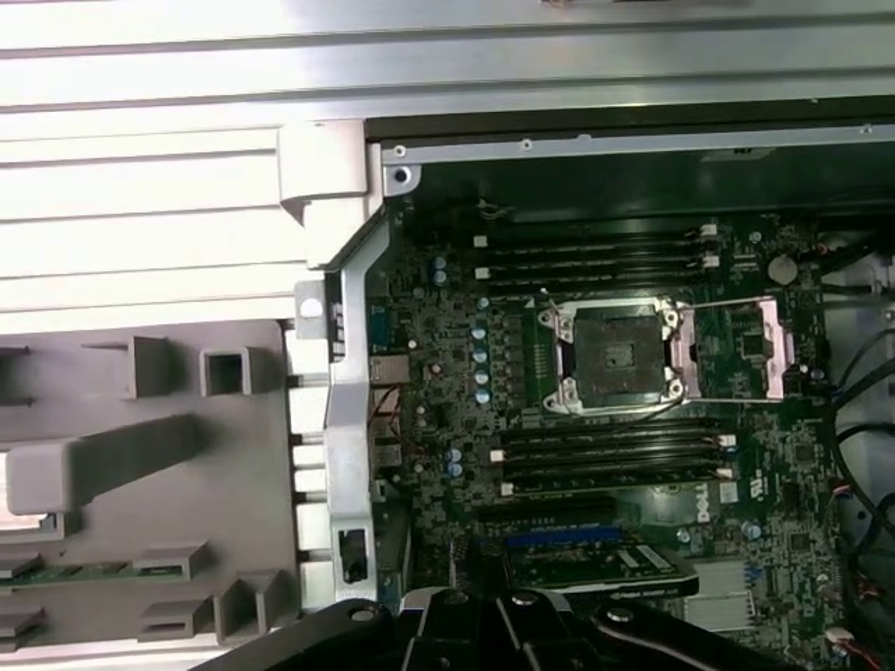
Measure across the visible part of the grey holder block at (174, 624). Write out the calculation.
Real span: about 2.2 cm
Edge pixels: (172, 601), (176, 637)
Span in pixels = sqrt((176 - 172)^2 + (637 - 601)^2) = 36 px
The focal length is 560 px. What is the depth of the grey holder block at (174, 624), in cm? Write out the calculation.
Depth = focal length * real span / span in pixels = 560 * 2.2 / 36 = 34.2 cm
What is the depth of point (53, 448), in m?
0.23
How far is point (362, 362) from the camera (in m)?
0.23
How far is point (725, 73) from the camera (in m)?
0.39
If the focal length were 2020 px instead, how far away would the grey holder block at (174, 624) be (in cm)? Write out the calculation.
Depth = focal length * real span / span in pixels = 2020 * 2.2 / 36 = 123.4 cm
